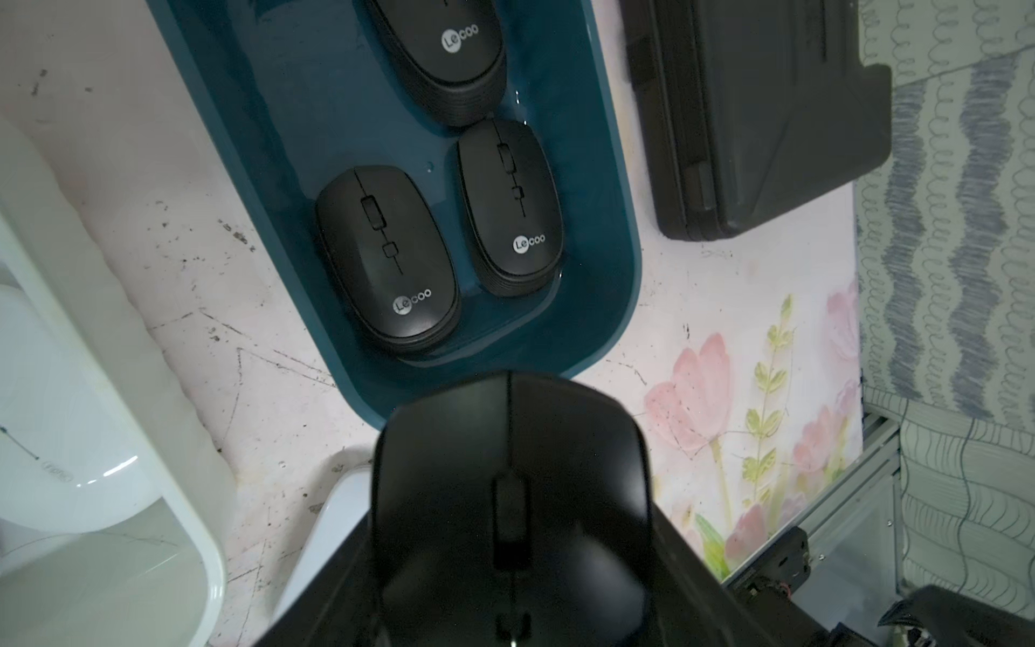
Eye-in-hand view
(1) Moving the black mouse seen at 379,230 toward the teal storage box seen at 307,109: up or down, as seen in the picture?
Solution: up
(2) Considering only width, is the black mouse narrow enough to pass between fingers opened to 8.3 centimetres? Yes or no?
Solution: Yes.
